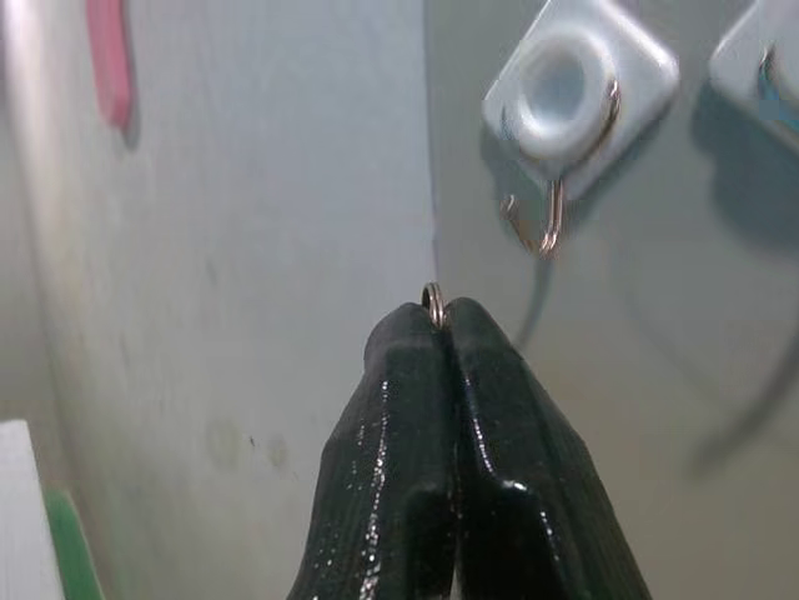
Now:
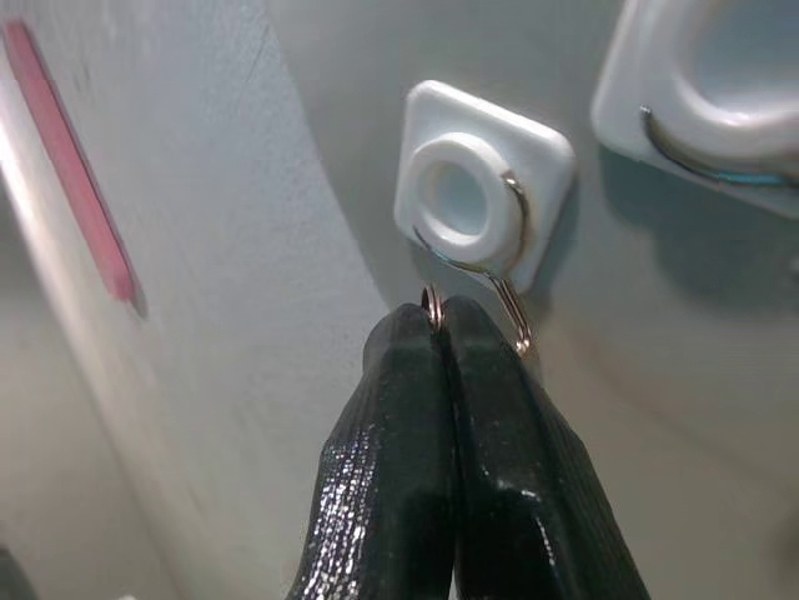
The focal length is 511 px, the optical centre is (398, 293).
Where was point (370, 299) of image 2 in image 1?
[407, 181]
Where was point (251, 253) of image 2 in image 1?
[291, 109]
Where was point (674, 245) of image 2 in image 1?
[731, 181]
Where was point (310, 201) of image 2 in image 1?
[380, 71]
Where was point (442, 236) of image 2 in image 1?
[524, 121]
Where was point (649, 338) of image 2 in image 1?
[672, 260]
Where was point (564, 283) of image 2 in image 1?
[615, 198]
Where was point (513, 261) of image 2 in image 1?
[580, 165]
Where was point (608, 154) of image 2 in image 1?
[708, 88]
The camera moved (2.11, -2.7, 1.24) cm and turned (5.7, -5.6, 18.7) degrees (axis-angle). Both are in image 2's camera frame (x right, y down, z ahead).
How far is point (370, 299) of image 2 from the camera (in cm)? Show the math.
Match in image 1: (407, 181)
Lens distortion: small
Without the rotation = (407, 181) rotated by (-5.7, 5.6, -18.7) degrees = (428, 227)
Disparity in y = 227 - 299 = -72 px
Pixels from centre = 227 - 293 = -66 px
Depth = (focal length × move down - pixels from centre × move ahead) / disparity = (511 × (-2.7) - (-66) × 1.24) / (-72) = (-1379.7 - (-81.84)) / (-72) = -1297.86 / (-72) = 18.0 cm
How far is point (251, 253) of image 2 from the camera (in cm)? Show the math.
Match in image 1: (291, 109)
Lens distortion: small
Without the rotation = (291, 109) rotated by (-5.7, 5.6, -18.7) degrees = (301, 200)
Disparity in y = 200 - 253 = -53 px
Pixels from centre = 200 - 293 = -93 px
Depth = (focal length × move down - pixels from centre × move ahead) / disparity = (511 × (-2.7) - (-93) × 1.24) / (-53) = (-1379.7 - (-115.32)) / (-53) = -1264.38 / (-53) = 23.9 cm
